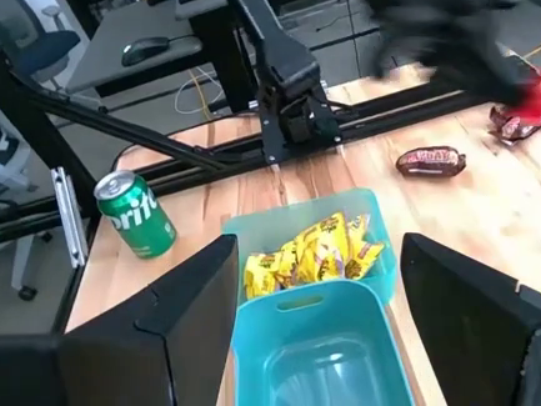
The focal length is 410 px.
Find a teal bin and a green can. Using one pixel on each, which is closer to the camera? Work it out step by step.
Teal bin: pixel (314, 345), depth ≈ 41.4 cm
Green can: pixel (131, 207), depth ≈ 50.8 cm
Comparison: 41.4 < 50.8
Closer to the camera: teal bin
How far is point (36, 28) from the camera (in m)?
2.975
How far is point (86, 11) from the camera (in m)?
3.346
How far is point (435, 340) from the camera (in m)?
0.087
